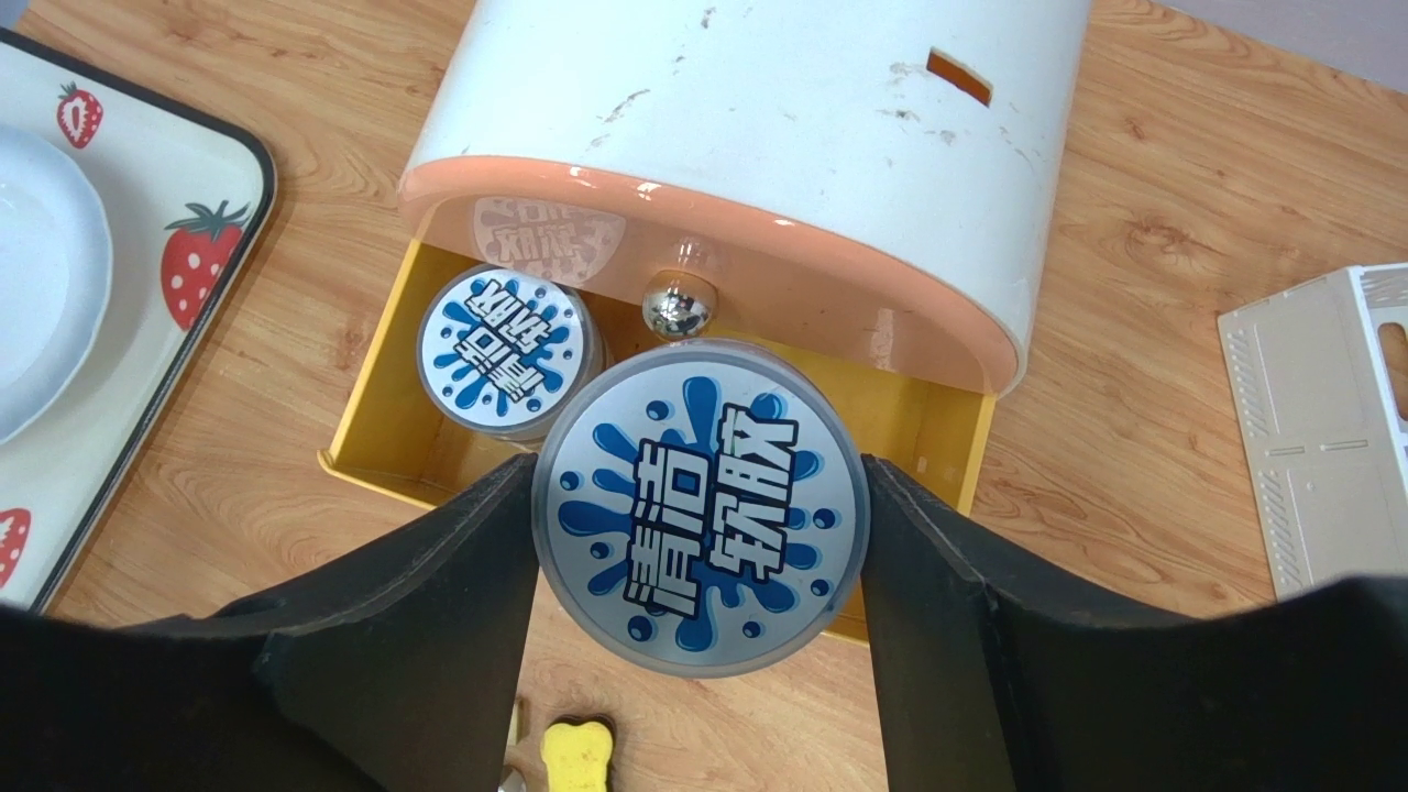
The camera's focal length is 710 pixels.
> Pretend the robot grabs the round tin located at (701, 496) and brings it to the yellow drawer located at (403, 452). Does the gripper carry it left or right in the frame?
left
> If the gripper fingers can only open to 12 cm, is the round tin located at (701, 496) narrow enough to fit between them? Reply YES or NO.
YES
> is the yellow drawer located at (403, 452) farther from the camera than the round tin located at (701, 496) or closer? one word please
farther
